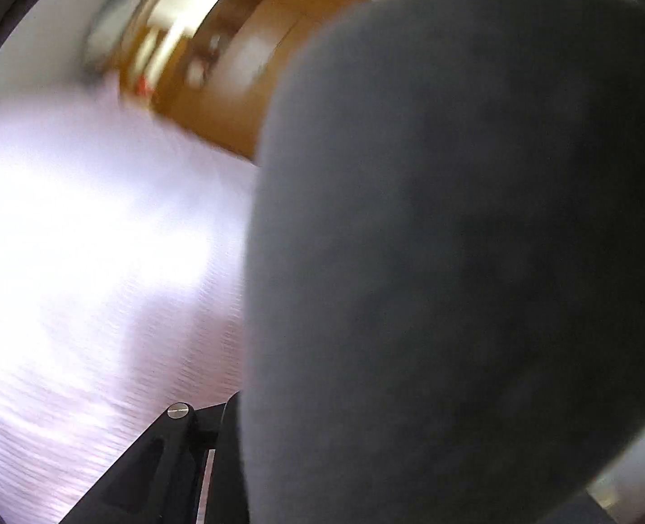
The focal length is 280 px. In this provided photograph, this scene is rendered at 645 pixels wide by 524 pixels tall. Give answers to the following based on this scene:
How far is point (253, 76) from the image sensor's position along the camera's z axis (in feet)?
8.36

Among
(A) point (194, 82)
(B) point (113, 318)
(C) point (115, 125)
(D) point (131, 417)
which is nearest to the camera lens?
(D) point (131, 417)

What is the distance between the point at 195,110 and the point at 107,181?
2.87 m

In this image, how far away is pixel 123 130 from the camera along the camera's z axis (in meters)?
0.78

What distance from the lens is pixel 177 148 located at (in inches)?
37.38

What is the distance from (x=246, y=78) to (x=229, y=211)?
107.10 inches

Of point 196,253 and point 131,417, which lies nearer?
point 131,417

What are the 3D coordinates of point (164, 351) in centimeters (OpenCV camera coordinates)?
(-17.9, 10.0, 26.8)

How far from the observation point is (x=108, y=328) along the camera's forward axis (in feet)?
0.77

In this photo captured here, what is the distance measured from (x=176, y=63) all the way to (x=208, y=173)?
2.88m

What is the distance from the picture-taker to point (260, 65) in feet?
8.19

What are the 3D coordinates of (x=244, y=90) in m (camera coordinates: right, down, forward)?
(-0.884, -1.913, 2.605)

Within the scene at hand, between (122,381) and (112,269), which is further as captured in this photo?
(112,269)

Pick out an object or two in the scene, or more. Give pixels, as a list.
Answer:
- pants [471, 255]

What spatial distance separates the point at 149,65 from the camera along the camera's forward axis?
231.5 cm

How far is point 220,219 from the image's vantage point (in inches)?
25.12

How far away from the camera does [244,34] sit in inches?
90.98

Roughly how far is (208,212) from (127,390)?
50.3cm
